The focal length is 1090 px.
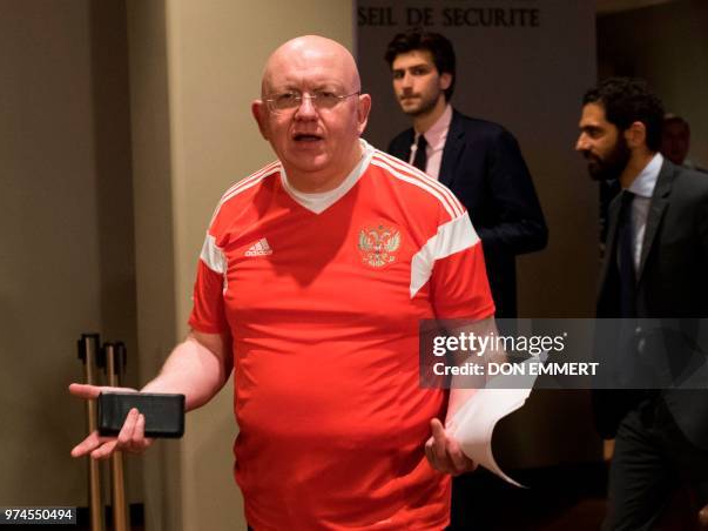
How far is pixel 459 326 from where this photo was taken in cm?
217

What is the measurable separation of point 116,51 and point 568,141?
2335 millimetres

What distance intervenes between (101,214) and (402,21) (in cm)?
178

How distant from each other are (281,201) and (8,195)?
2130mm

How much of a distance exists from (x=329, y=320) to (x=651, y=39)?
5.88 meters

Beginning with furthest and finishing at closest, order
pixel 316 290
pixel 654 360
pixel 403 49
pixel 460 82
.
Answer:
pixel 460 82
pixel 403 49
pixel 654 360
pixel 316 290

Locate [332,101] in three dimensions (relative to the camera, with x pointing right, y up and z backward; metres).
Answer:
(-0.04, 0.32, -2.11)

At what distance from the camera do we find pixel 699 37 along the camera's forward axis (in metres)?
7.08

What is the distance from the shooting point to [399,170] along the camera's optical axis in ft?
7.30

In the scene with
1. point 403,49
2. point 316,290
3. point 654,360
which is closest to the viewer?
point 316,290

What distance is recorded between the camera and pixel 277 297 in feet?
7.05

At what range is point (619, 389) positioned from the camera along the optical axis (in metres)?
3.40

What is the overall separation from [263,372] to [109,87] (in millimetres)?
2245

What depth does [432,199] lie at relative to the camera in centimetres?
218

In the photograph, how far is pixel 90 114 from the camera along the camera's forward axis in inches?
161

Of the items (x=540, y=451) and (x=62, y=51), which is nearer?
(x=62, y=51)

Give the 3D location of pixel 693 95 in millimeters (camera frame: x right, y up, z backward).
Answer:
(2235, 1118, -7182)

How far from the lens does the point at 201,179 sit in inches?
115

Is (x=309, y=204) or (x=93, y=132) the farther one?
(x=93, y=132)

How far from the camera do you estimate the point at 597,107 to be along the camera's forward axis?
12.4 ft

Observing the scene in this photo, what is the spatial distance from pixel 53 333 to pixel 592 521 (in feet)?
7.85

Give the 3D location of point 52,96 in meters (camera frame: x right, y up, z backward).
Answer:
(-1.12, 0.62, -4.04)
